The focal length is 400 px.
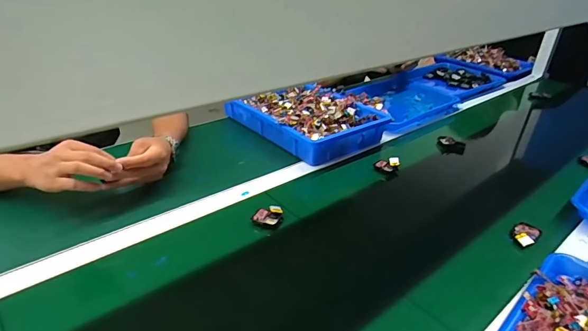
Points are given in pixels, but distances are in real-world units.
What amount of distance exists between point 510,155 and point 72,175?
166.0 centimetres

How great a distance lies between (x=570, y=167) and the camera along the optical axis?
90.0 cm

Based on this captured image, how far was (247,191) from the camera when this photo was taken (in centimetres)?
71.0

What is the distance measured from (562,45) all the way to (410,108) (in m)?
1.04

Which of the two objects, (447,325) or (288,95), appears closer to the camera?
(447,325)

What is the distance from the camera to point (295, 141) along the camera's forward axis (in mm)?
800

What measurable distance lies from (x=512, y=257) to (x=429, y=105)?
2.034ft

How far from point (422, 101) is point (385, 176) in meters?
0.46

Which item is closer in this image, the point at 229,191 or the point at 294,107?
the point at 229,191

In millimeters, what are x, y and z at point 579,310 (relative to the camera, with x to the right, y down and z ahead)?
(345, 175, 479)

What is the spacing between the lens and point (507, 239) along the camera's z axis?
625 mm

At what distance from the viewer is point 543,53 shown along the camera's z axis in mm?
1430

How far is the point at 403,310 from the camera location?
1.636ft

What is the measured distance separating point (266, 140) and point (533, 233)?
534mm

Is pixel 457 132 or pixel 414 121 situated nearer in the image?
pixel 414 121

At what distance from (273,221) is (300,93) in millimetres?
504

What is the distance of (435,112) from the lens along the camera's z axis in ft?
3.52

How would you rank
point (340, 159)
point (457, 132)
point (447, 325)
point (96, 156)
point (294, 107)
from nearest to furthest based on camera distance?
1. point (447, 325)
2. point (96, 156)
3. point (340, 159)
4. point (294, 107)
5. point (457, 132)

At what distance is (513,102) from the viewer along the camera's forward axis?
5.350ft

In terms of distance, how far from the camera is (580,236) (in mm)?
645

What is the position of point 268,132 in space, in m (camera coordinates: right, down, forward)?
(-0.055, -0.071, 0.863)

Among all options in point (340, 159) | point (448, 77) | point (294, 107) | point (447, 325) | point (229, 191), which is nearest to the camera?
point (447, 325)

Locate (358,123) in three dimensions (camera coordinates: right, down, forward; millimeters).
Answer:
(152, -98, 927)
